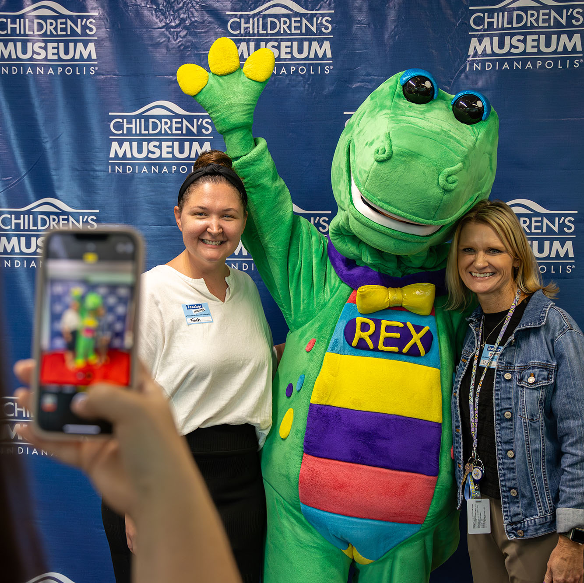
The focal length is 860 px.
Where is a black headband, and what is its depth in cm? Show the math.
Location: (214, 172)
Opposite edges: (184, 178), (243, 183)
Span in pixels = √((243 − 184)² + (183 − 178)²) = 59 px
True span ≈ 14.3 cm
Depth = focal length × true span ÷ span in pixels = 860 × 14.3 ÷ 59 = 208.4 cm
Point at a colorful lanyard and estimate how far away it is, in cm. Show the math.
Location: (475, 396)
Opposite edges: (465, 496), (517, 289)
Span in pixels = √((517 − 465)² + (496 − 289)²) = 213 px
True span ≈ 50.2 cm
Depth = focal length × true span ÷ span in pixels = 860 × 50.2 ÷ 213 = 202.7 cm
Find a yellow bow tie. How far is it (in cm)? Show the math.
Location: (396, 298)
Opposite edges: (357, 298), (434, 297)
Span in pixels = √((434 − 357)² + (298 − 297)²) = 77 px
True span ≈ 18.4 cm
Depth = focal length × true span ÷ span in pixels = 860 × 18.4 ÷ 77 = 205.5 cm
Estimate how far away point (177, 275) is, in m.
2.089
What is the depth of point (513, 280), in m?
2.090
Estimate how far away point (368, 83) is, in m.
2.486
